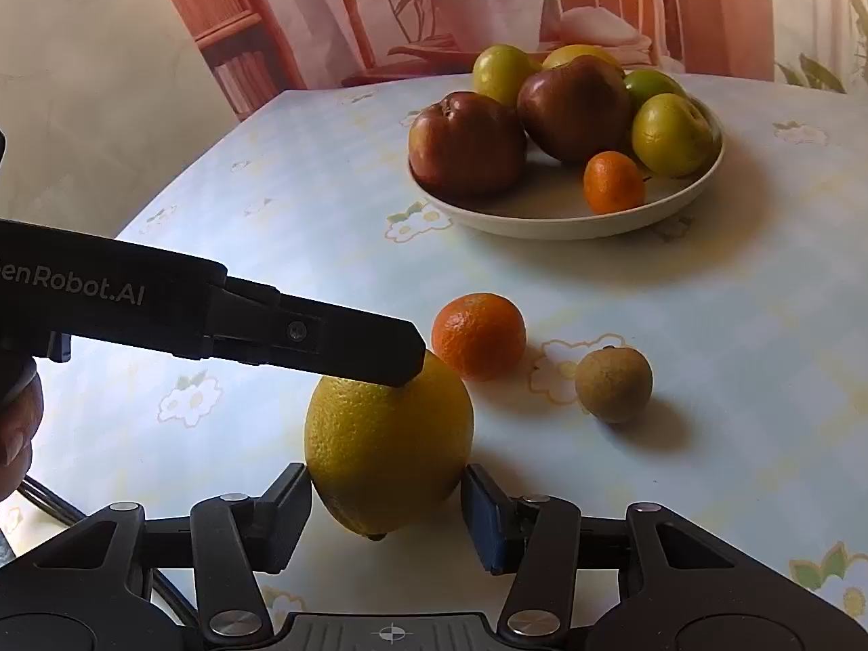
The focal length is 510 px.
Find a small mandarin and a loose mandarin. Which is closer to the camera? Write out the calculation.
Small mandarin: pixel (614, 181), depth ≈ 21.1 cm
Loose mandarin: pixel (479, 336), depth ≈ 18.7 cm
Comparison: 18.7 < 21.1
Answer: loose mandarin
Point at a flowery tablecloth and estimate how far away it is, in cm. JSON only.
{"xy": [782, 358], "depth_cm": 15.8}
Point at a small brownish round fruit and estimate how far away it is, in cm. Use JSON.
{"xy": [613, 383], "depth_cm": 15.6}
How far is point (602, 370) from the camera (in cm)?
16.0
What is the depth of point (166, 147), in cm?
96.2
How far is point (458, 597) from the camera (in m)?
0.152
